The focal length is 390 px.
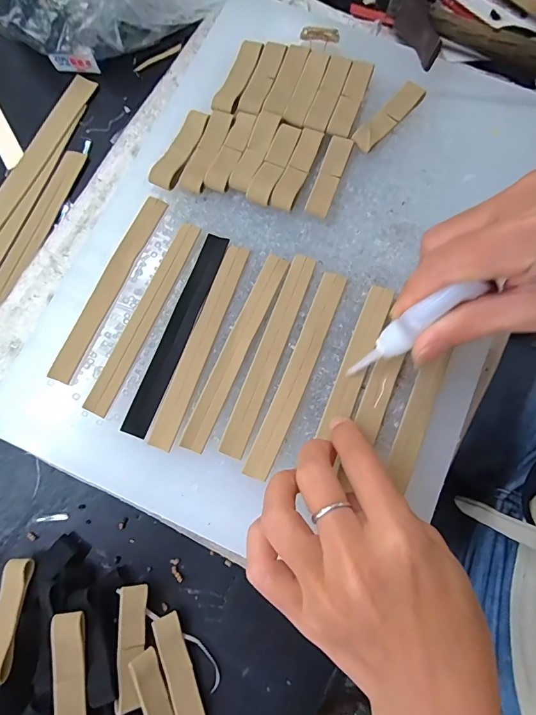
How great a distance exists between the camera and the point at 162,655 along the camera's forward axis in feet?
0.758

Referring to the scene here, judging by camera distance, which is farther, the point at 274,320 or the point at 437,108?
the point at 437,108

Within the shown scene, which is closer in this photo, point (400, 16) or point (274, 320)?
point (274, 320)

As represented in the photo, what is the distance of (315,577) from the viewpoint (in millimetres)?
158

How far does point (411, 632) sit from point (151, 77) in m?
0.428

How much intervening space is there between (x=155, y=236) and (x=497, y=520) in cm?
34.6

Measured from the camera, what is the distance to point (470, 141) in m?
0.266

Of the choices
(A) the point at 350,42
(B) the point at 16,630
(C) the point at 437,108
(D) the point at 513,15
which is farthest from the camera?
(D) the point at 513,15

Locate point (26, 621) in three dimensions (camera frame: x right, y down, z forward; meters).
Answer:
(-0.143, 0.156, 0.230)

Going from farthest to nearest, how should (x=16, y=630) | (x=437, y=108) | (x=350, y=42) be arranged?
(x=350, y=42)
(x=437, y=108)
(x=16, y=630)

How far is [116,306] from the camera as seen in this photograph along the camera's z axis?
24.2cm

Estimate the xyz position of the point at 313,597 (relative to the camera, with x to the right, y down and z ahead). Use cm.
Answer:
(1.8, 9.9, 15.9)

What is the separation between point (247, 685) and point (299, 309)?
232 millimetres

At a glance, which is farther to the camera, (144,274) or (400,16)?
(400,16)

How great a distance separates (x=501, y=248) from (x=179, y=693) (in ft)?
0.957

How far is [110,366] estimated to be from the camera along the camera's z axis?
0.235 metres

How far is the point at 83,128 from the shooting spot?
1.058ft

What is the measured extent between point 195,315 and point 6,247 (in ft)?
0.581

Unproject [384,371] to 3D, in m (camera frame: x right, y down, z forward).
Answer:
(0.069, 0.008, 0.232)

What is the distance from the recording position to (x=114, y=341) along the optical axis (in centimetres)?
23.8

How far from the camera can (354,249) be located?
0.252 m

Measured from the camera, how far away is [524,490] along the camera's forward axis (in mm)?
346

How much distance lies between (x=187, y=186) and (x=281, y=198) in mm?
61
